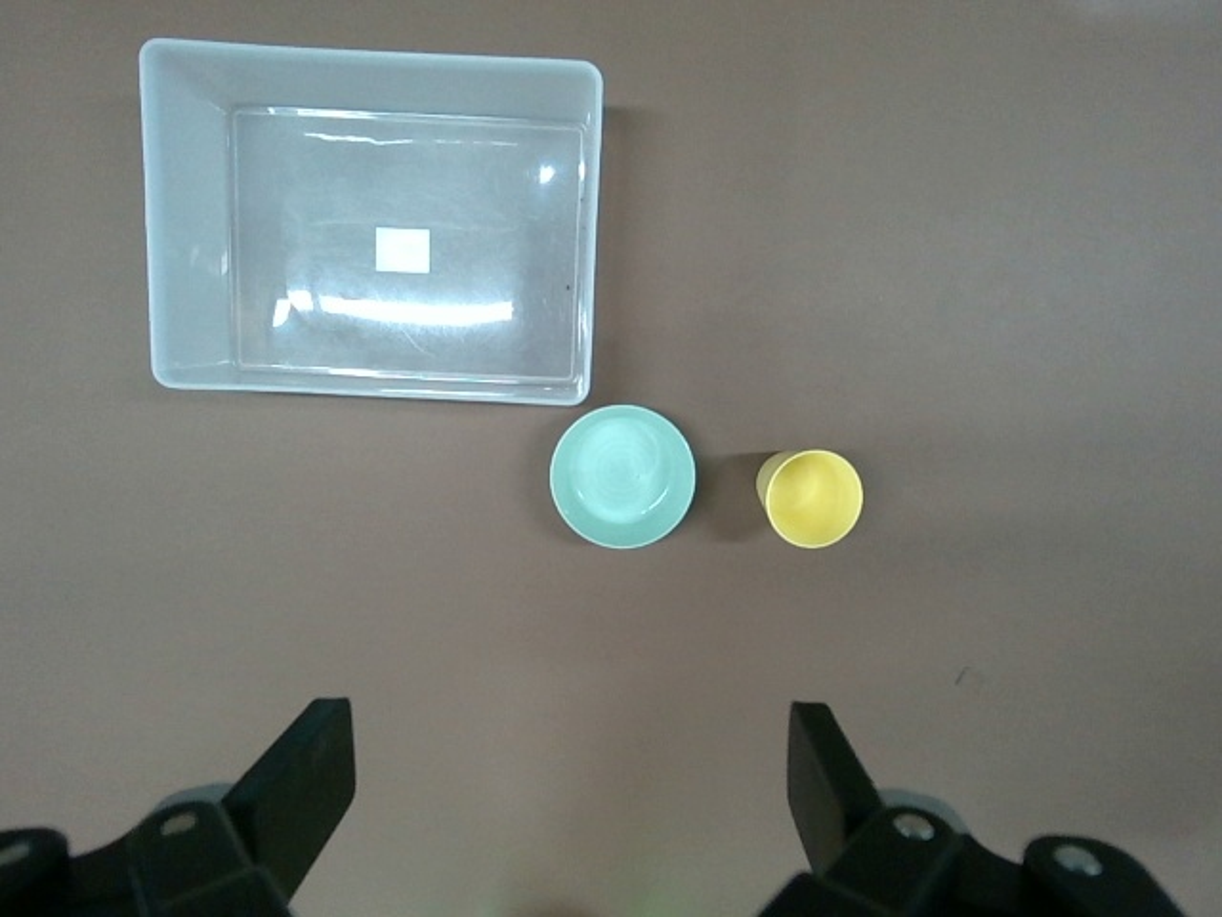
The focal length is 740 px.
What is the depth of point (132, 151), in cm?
60.8
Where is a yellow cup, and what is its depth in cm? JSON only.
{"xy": [812, 497], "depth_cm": 62.4}
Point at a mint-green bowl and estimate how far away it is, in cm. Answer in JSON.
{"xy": [621, 476], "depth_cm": 65.4}
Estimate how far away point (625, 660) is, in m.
0.676
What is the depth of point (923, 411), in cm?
65.4
